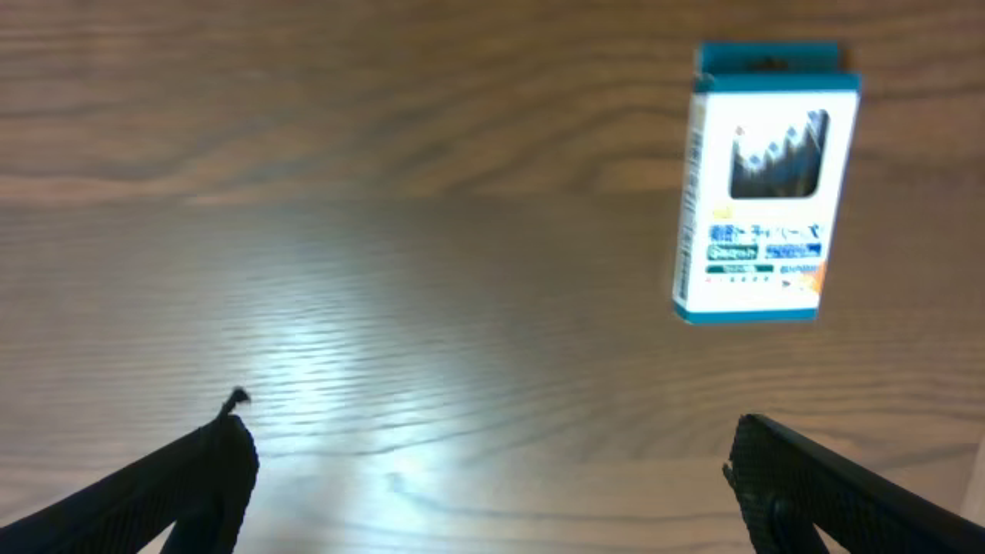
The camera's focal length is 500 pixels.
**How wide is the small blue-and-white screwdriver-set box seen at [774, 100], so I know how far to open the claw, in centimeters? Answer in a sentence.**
The small blue-and-white screwdriver-set box seen at [774, 100] has a width of 7.9 centimeters.

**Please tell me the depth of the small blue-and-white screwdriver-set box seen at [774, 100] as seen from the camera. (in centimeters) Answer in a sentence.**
Relative to the camera, the small blue-and-white screwdriver-set box seen at [774, 100] sits at a depth of 24.5 centimeters.

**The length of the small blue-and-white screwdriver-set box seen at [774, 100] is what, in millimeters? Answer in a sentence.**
The real-world length of the small blue-and-white screwdriver-set box seen at [774, 100] comes to approximately 148 millimeters.

